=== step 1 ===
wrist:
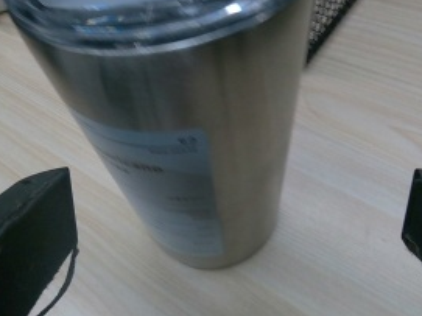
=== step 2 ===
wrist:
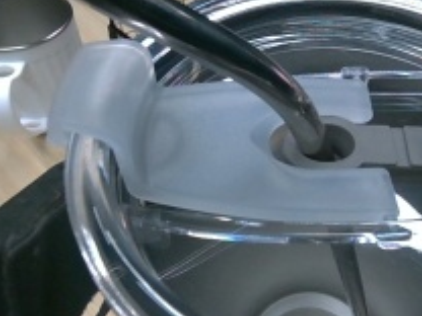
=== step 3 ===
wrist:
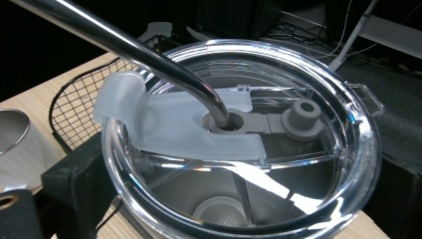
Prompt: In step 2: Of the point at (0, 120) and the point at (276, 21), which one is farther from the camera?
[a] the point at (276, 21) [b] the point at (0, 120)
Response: [b]

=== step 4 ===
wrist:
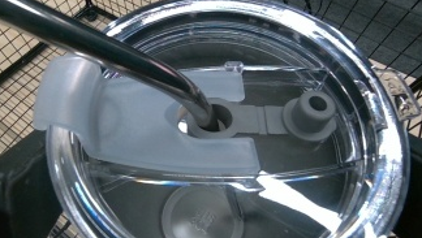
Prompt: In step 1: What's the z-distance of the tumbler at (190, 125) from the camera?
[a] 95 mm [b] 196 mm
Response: [a]

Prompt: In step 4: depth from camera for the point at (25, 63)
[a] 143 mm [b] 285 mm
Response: [b]

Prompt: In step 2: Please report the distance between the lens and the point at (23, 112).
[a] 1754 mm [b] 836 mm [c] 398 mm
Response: [c]

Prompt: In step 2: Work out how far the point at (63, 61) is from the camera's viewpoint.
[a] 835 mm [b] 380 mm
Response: [b]

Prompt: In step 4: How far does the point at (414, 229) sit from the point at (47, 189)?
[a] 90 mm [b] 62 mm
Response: [a]

